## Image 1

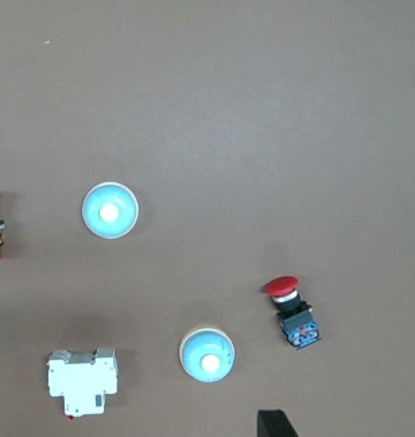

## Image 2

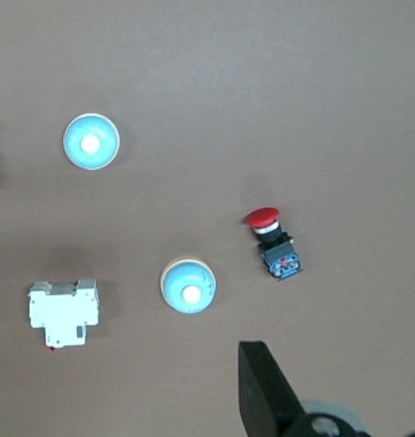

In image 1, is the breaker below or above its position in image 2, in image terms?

Below

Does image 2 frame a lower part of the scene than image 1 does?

Yes

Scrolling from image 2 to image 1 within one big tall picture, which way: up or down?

Up

